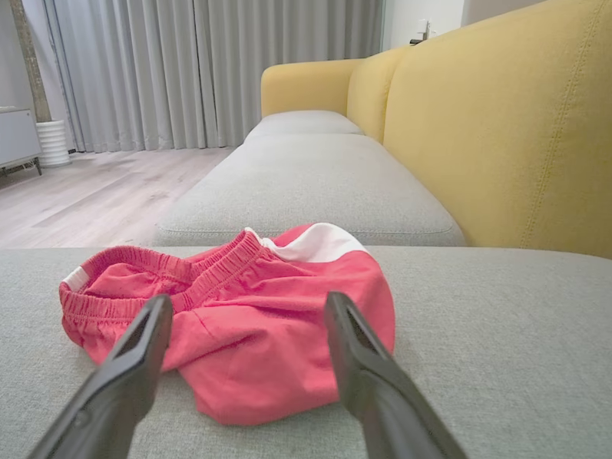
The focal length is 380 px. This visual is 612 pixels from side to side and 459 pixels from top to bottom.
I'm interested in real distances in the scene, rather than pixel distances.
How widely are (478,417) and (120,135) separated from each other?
406.5 centimetres

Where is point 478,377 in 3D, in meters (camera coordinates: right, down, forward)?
(0.112, 0.097, 0.256)

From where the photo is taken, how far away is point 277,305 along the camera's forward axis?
23.5 centimetres

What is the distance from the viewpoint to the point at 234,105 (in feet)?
11.808

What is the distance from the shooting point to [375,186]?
81.2 centimetres

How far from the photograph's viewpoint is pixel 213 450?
0.620ft

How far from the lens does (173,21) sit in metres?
3.360

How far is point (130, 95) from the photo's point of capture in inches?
139.15

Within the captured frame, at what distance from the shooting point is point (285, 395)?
7.70 inches

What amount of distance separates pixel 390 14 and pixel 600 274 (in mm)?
3133

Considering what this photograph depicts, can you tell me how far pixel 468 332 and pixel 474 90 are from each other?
63.2cm

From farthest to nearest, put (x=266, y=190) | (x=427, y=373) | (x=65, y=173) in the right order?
(x=65, y=173) > (x=266, y=190) > (x=427, y=373)

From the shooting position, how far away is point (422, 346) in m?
0.280

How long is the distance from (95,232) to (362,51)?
280.6 cm

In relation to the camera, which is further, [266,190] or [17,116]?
[17,116]

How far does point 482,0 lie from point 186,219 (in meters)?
1.472

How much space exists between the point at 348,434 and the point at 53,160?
139.64 inches

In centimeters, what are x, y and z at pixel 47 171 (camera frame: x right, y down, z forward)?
(-207.3, -48.7, 283.3)

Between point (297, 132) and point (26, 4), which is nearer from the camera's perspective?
point (297, 132)

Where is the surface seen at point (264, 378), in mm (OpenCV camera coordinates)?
(-22, 81, 198)

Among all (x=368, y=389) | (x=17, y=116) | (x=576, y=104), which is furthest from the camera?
(x=17, y=116)

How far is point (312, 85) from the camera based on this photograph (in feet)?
9.085

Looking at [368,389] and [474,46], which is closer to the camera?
[368,389]
